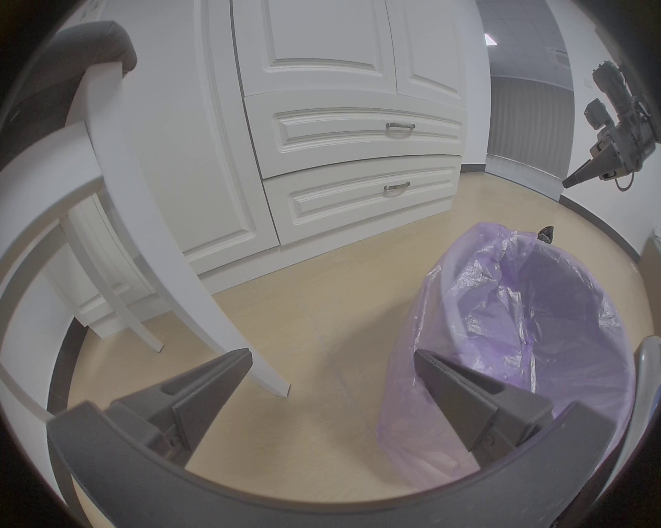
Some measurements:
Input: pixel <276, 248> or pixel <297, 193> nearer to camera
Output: pixel <297, 193>
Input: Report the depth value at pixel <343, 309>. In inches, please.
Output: around 15.5 inches
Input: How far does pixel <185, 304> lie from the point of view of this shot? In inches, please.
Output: around 4.0 inches
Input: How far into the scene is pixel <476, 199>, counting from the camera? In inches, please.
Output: around 33.6 inches
